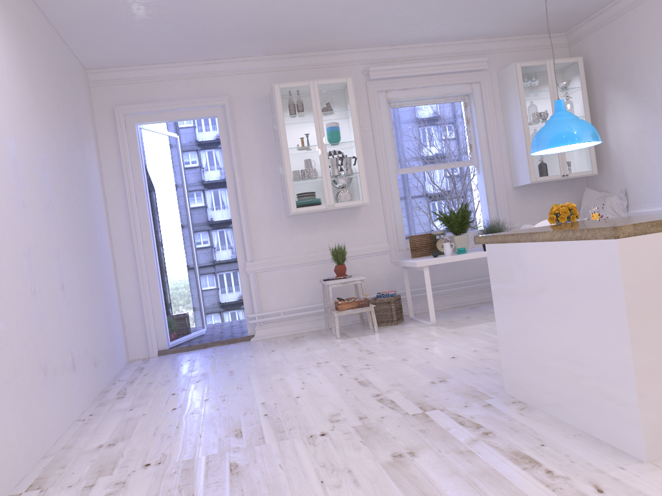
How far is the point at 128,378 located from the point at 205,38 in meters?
3.13

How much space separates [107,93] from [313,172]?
7.28 feet

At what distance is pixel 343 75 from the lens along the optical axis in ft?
20.4

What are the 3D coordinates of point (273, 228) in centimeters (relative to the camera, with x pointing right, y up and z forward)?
(-61, 21, 606)

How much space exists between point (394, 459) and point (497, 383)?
1.11 metres

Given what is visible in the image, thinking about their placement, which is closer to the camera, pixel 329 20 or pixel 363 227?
pixel 329 20

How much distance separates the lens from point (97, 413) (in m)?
3.83

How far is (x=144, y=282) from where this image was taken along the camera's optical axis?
580cm

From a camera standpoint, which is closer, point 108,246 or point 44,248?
point 44,248

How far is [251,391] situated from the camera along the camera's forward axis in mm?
3825

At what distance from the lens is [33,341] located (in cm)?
314

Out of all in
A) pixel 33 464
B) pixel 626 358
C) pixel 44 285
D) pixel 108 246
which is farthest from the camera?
pixel 108 246

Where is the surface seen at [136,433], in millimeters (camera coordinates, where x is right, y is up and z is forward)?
(-1104, -1049, 3247)

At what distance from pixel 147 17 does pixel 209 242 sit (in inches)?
193

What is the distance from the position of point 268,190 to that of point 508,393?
3701mm

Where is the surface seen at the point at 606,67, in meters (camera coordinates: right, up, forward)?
(2.95, 1.93, 6.13)

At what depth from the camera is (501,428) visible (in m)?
2.54

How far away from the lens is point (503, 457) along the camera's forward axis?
2233mm

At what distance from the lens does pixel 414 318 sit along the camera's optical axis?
19.2 ft

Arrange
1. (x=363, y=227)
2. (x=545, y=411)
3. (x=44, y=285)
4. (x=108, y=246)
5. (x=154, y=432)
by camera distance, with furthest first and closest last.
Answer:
(x=363, y=227), (x=108, y=246), (x=44, y=285), (x=154, y=432), (x=545, y=411)

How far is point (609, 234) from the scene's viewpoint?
2.05 metres

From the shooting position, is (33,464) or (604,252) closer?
(604,252)

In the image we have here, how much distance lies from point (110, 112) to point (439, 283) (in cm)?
390
